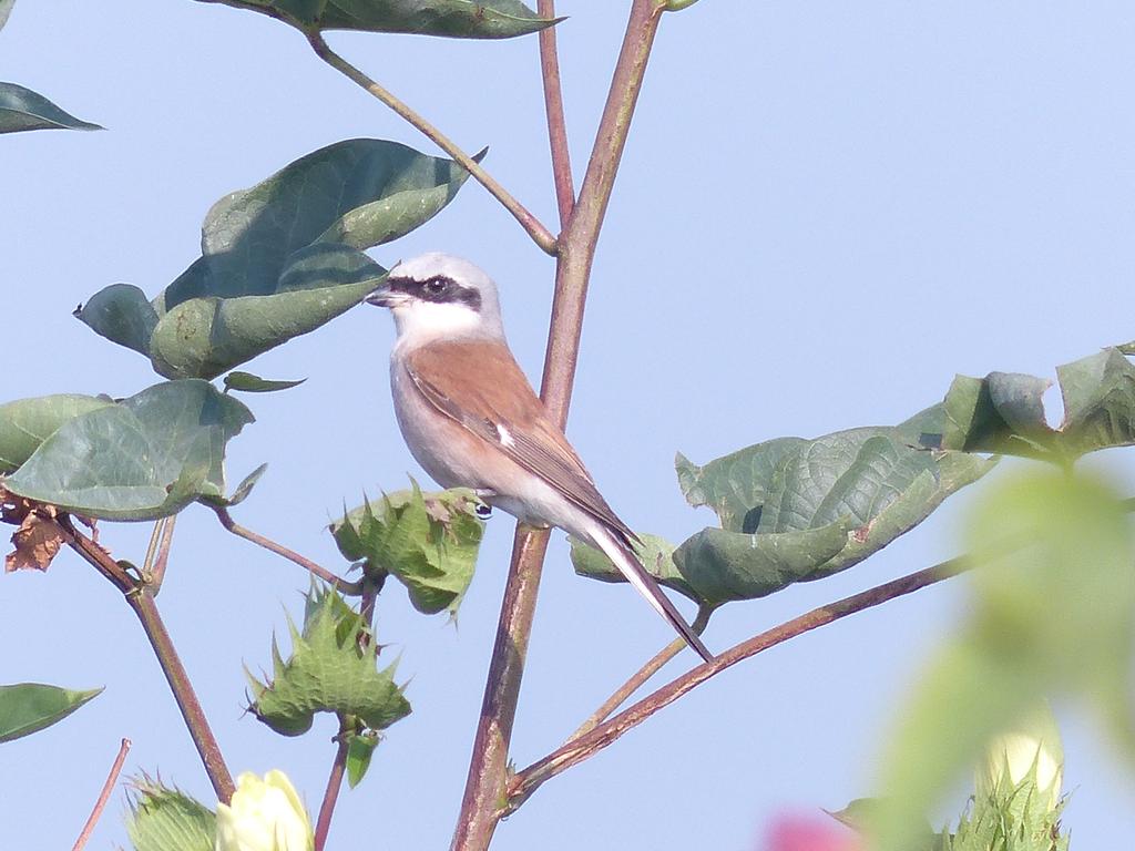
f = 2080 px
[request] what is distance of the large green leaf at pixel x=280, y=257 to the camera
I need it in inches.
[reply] 25.9in
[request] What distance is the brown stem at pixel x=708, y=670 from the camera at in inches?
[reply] 24.0in
